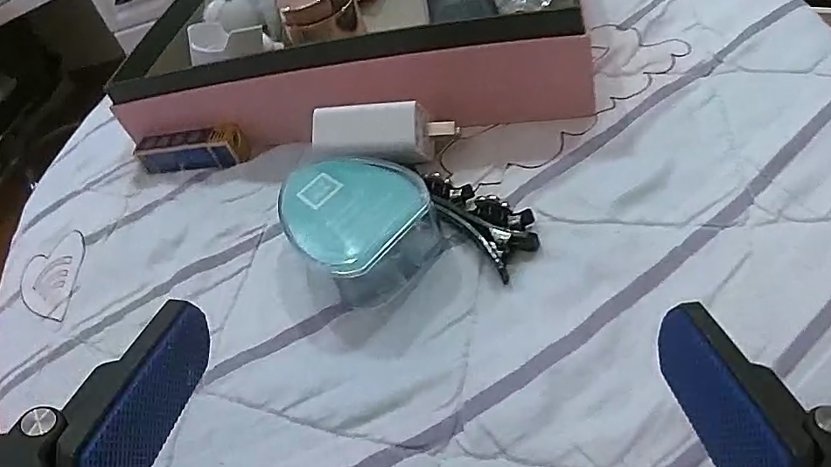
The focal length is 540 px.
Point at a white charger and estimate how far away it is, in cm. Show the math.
Pixel: (371, 129)
Edges: (312, 133), (453, 133)
Apparent span = 453 - 312 = 141 px
Real span ≈ 6.5 cm
Distance from the camera = focal length * real span / apparent span = 540 * 6.5 / 141 = 24.9 cm
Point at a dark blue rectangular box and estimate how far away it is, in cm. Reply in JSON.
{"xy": [189, 151], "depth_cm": 29.4}
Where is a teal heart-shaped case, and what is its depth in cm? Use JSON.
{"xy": [358, 226], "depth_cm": 20.3}
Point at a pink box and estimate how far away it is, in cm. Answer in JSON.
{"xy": [353, 81], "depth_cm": 25.9}
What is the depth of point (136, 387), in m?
0.076
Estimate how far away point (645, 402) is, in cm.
15.2
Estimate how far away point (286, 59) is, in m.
0.258
